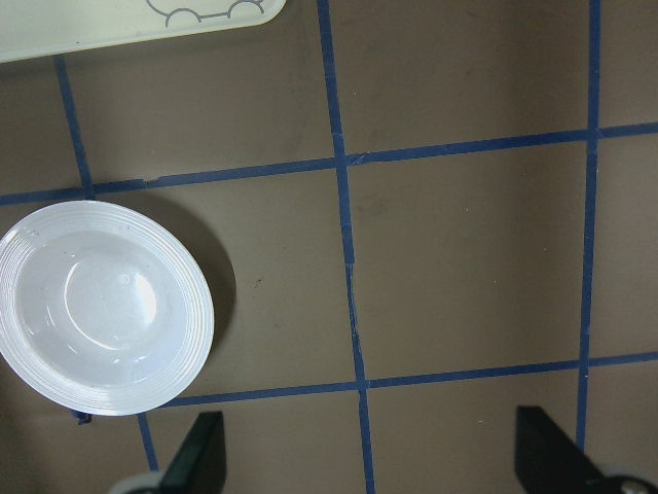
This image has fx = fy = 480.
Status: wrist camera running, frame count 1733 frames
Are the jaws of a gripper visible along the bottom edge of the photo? Yes, two dark gripper jaws can be seen there.
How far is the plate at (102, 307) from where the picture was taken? It's about 486 millimetres away.
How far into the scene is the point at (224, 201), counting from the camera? The depth is 464 millimetres.
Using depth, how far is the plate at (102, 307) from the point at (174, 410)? That's roughly 138 millimetres.
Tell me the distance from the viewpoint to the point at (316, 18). The depth is 421 millimetres.
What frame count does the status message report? 1733 frames
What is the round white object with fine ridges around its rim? It is a plate.
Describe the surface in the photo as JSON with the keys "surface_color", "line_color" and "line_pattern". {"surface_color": "brown", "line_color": "blue", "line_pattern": "grid"}
